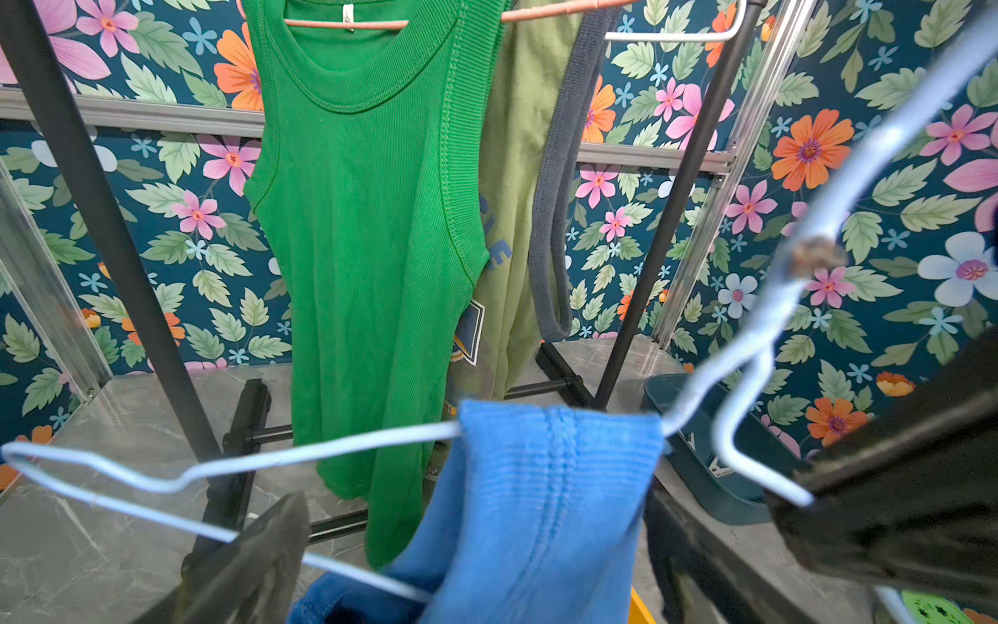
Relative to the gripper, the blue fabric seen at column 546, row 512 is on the right.
